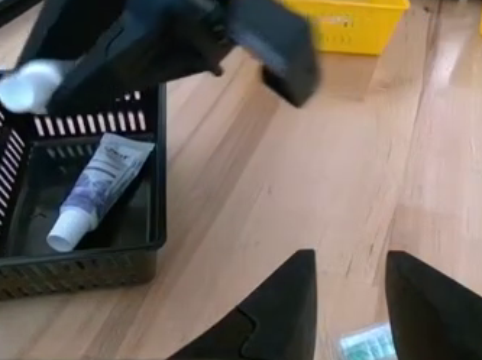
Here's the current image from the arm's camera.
Operator: Seen from the wrist camera, is moving the white toothpaste tube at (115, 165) toward the black basket at (19, 158) a move to the right or to the left?
Robot: left
Operator: Moving 4in along the pointing direction, do the gripper's fingertips overshoot the white toothpaste tube? Return a boolean.
Robot: False
Operator: With a forward move of 10in, do the fingertips end up short of where they'd be level with the black basket at (19, 158)? Return a boolean.
Robot: False
